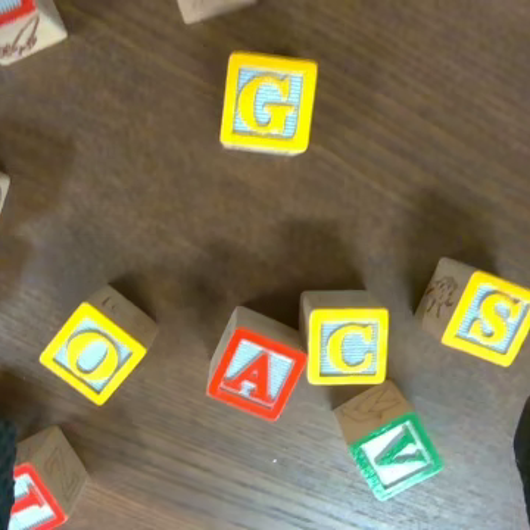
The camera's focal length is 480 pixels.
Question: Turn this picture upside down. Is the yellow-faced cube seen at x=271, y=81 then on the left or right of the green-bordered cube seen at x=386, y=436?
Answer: Right

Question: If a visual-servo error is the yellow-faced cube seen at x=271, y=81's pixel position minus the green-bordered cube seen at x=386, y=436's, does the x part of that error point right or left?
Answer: Left

